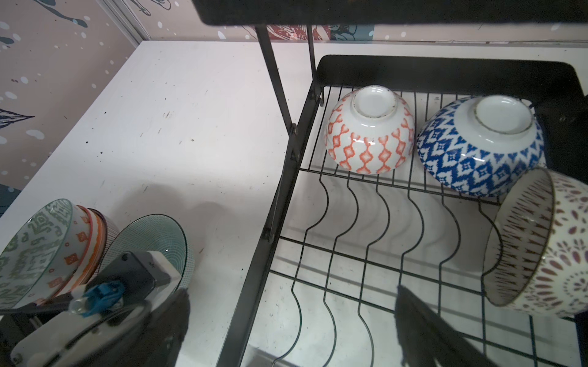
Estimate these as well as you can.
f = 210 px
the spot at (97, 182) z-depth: 0.379 m
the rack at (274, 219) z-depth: 0.218 m
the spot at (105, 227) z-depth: 0.263 m
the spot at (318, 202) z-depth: 0.285 m
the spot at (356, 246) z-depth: 0.250 m
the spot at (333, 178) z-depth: 0.295 m
